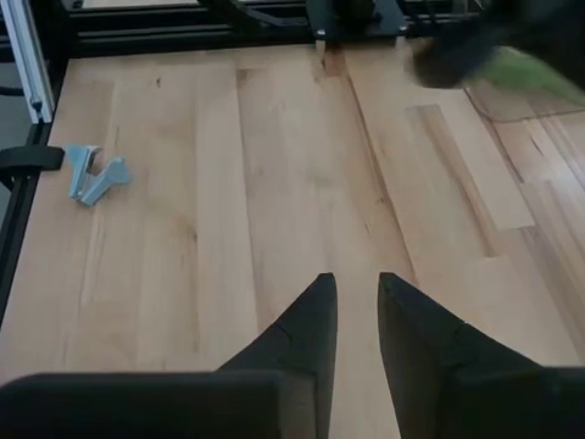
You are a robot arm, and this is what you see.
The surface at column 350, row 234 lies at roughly 36.3 cm from the camera.
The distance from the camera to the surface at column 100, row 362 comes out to 30.6 cm.
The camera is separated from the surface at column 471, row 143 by 42.4 cm.
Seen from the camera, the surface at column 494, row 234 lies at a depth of 36.1 cm.
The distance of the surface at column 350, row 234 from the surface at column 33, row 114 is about 36.3 cm.
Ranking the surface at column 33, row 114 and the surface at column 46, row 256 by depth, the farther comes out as the surface at column 33, row 114.
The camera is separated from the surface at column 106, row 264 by 35.1 cm.
